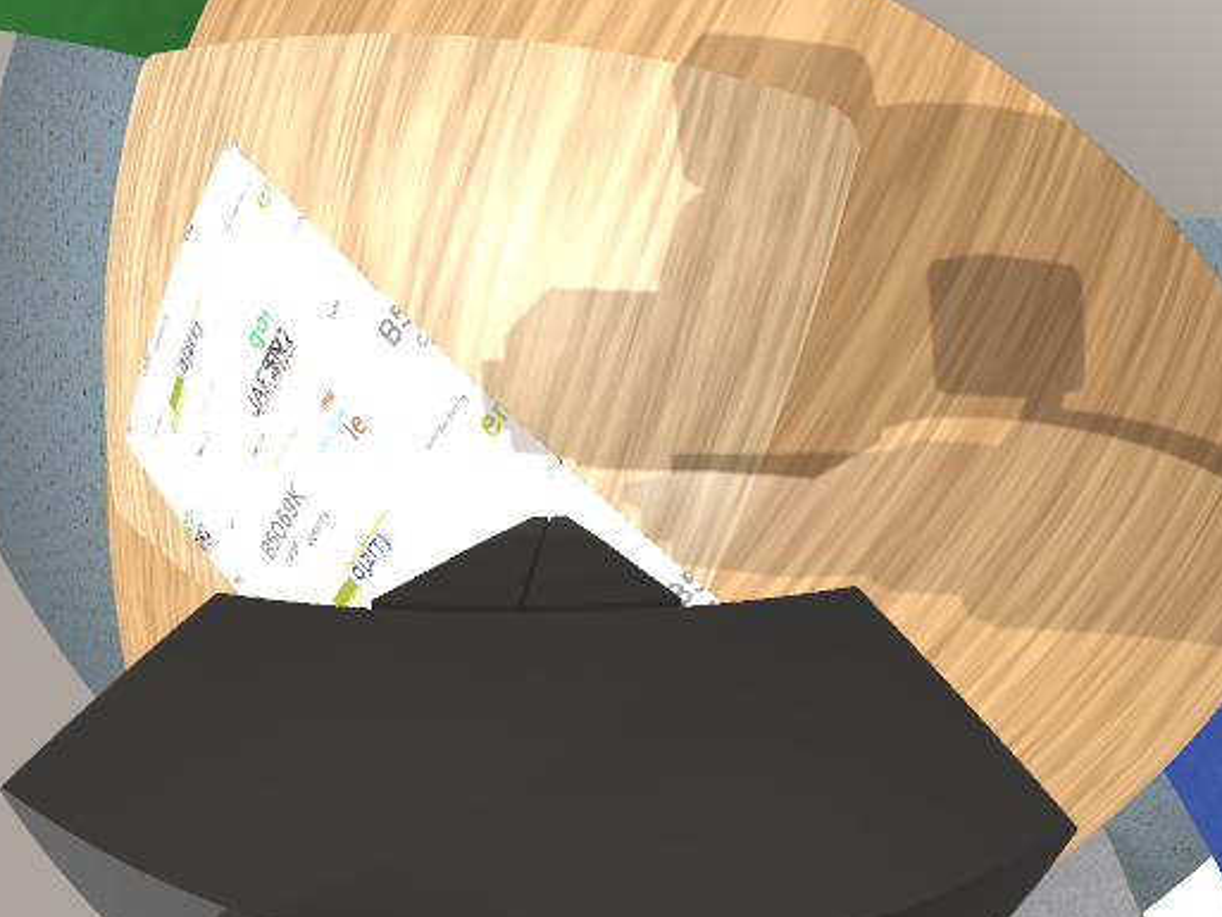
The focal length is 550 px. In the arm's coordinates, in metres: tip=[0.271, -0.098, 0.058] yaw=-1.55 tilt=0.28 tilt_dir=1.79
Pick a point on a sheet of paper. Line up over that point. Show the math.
Sheet of paper: at (329, 420)
Spot straight below the gripper: (584, 478)
Error right in the picture ≈ -0.111 m
Error up in the picture ≈ 0.016 m
Picture right, in the arm's axes = (cos(yaw), sin(yaw)) = (cos(-1.55), sin(-1.55)) = (0.021, -1.000)
Picture up, in the arm's axes = (-sin(yaw), cos(yaw)) = (1.000, 0.021)
Move = error right × picture right + error up × picture up = -0.111 × (0.021, -1.000) + 0.016 × (1.000, 0.021) = (0.014, 0.111) m
Target = tip + move = (0.271, -0.098) + (0.014, 0.111) = (0.285, 0.013) m
Length of the move = √(0.014² + 0.111²) = 0.112 m
Already lined up (within 0.02 m)? 0.112 ≥ 0.02, so no
